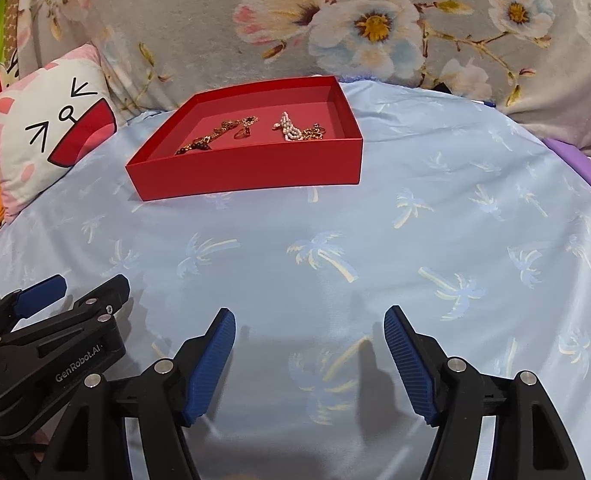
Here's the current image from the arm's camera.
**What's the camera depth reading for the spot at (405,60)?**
0.404 m.

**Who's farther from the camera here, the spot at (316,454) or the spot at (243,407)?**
The spot at (243,407).

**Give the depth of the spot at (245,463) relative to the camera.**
0.091 m.

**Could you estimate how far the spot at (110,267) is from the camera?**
0.192 m.

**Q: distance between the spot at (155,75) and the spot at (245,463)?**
0.676 m.

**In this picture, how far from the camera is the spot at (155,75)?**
0.462 m.

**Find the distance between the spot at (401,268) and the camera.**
0.170 m.

